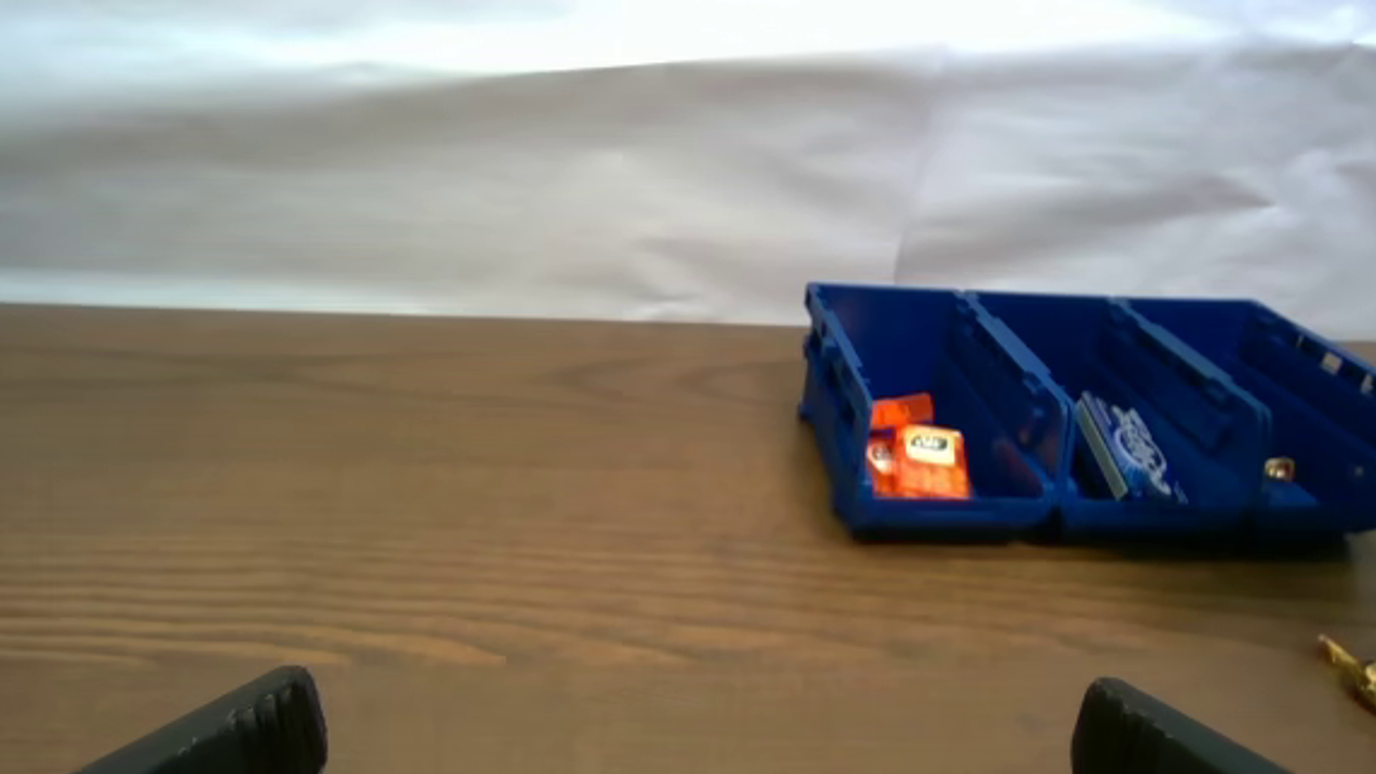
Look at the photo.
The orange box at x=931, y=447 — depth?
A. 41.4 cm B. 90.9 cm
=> A
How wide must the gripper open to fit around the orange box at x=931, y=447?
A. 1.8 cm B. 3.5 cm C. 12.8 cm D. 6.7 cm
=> B
